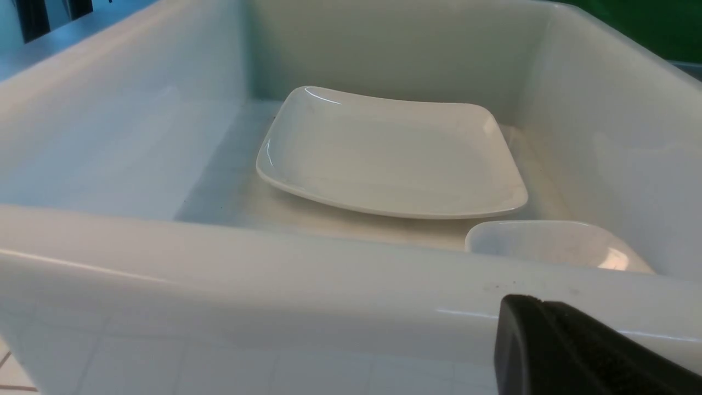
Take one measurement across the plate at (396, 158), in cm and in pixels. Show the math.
Real span ~ 22.9 cm
Edges: (263, 141), (517, 169)
Span in pixels = sqrt((517 - 263)**2 + (169 - 141)**2) = 256 px
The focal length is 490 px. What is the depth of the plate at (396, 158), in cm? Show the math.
Distance = focal length * real span / span in pixels = 490 * 22.9 / 256 = 43.8 cm
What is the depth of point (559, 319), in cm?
10.1
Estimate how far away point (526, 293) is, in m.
0.121
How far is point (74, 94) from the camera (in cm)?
25.3
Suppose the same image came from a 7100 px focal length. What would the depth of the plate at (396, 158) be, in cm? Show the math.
Distance = focal length * real span / span in pixels = 7100 * 22.9 / 256 = 635.1 cm
